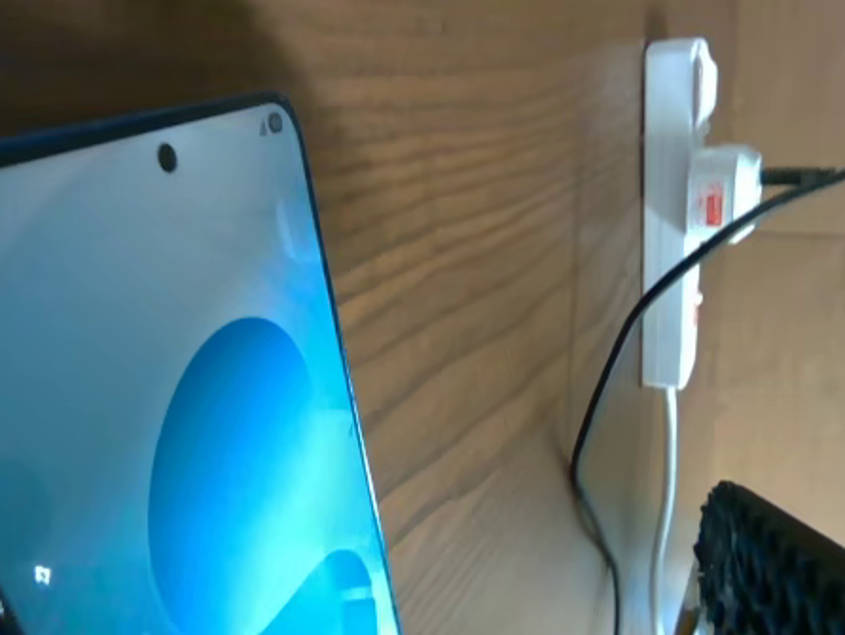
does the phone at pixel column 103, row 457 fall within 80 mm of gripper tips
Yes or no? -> Yes.
